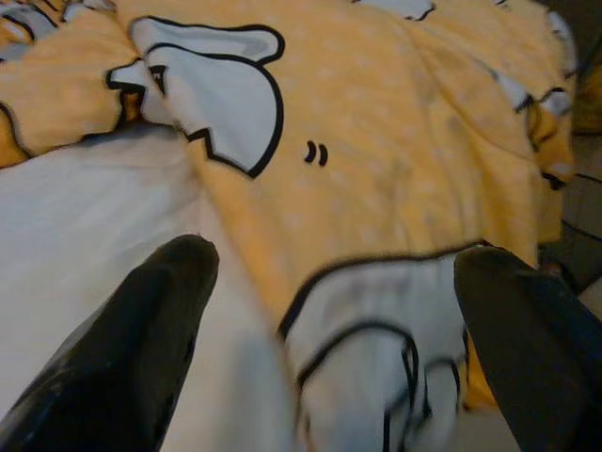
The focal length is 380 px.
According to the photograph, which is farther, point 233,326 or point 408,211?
point 408,211

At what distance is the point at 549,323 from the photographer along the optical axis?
6.6 cm

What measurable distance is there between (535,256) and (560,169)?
133 millimetres

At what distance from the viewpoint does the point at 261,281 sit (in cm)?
19.4

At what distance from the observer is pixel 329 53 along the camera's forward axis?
0.935 feet

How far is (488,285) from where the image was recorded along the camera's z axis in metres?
0.09

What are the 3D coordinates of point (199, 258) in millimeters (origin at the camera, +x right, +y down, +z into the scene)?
(-26, 8, 96)

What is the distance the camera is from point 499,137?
316 millimetres

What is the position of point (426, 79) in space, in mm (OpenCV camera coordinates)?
(95, -114, 294)

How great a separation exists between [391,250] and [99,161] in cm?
20.1

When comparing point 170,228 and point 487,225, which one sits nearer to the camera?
point 170,228

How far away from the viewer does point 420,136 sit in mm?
276

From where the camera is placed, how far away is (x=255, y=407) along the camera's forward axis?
0.582ft

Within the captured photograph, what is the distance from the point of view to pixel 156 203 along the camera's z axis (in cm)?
23.3

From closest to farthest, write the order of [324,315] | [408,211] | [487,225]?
[324,315] → [408,211] → [487,225]

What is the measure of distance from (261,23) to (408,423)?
29.3 cm

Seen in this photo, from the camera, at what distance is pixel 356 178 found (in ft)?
0.79

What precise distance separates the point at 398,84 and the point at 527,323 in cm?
24.9

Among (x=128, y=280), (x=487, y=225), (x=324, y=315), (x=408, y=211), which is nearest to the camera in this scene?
(x=128, y=280)

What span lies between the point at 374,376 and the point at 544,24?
1.884 feet

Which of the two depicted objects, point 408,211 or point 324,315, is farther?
point 408,211

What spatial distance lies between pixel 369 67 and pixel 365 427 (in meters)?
0.24

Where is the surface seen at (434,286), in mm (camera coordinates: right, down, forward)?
(81, 37, 237)
